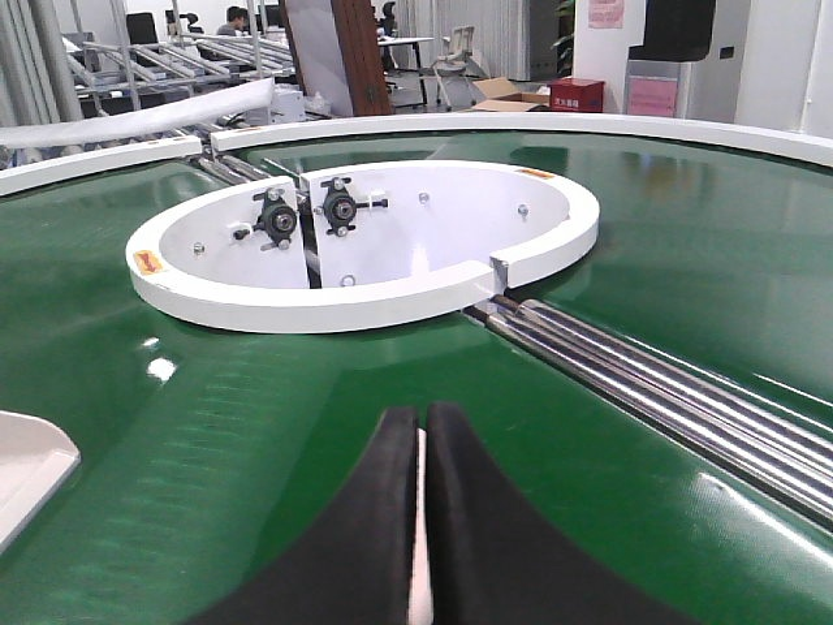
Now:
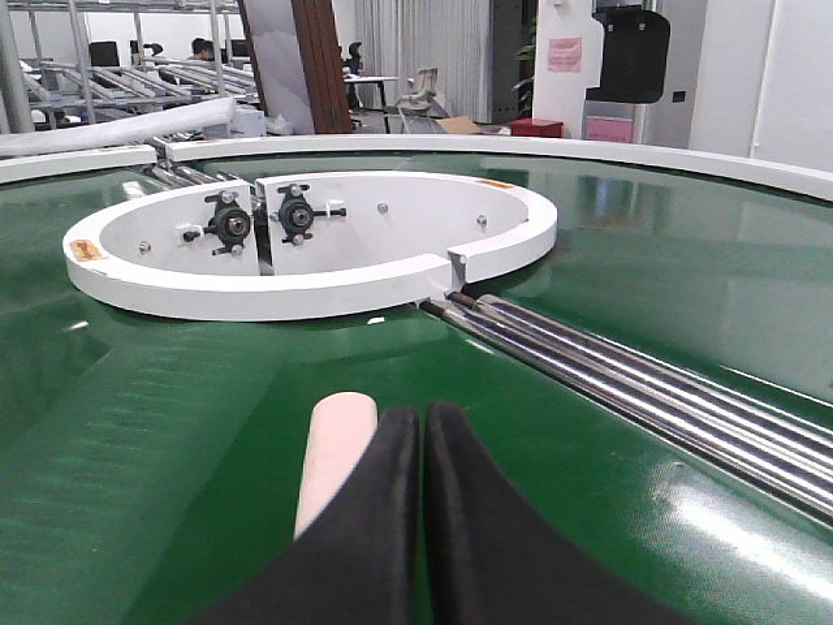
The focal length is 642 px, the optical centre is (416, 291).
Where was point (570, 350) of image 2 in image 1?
[612, 361]
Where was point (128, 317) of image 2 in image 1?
[191, 328]
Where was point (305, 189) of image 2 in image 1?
[347, 182]
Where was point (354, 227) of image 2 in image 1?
[396, 217]
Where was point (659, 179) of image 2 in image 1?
[704, 156]
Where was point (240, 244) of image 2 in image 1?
[287, 238]
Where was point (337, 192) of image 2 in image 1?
[379, 183]
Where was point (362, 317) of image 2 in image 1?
[410, 326]
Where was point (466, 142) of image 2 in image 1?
[505, 120]
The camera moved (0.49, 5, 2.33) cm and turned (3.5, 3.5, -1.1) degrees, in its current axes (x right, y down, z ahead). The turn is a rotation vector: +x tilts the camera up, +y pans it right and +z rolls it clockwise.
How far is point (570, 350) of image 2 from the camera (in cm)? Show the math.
In image 1: (612, 361)
Lens distortion: small
Without the rotation = (612, 361) rotated by (-3.5, -3.5, 1.1) degrees = (570, 403)
Shift in y = 403 - 350 = 53 px
Pixels from centre = 403 - 291 = 112 px
Depth = (focal length * move down - pixels from centre * move ahead) / shift = (642 * 5 - 112 * 2.33) / 53 = (3210 - 260.96) / 53 = 2949.04 / 53 = 55.6 cm
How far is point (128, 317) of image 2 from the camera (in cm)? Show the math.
In image 1: (191, 328)
Lens distortion: small
Without the rotation = (191, 328) rotated by (-3.5, -3.5, 1.1) degrees = (144, 364)
Shift in y = 364 - 317 = 47 px
Pixels from centre = 364 - 291 = 73 px
Depth = (focal length * move down - pixels from centre * move ahead) / shift = (642 * 5 - 73 * 2.33) / 47 = (3210 - 170.09) / 47 = 3039.91 / 47 = 64.7 cm
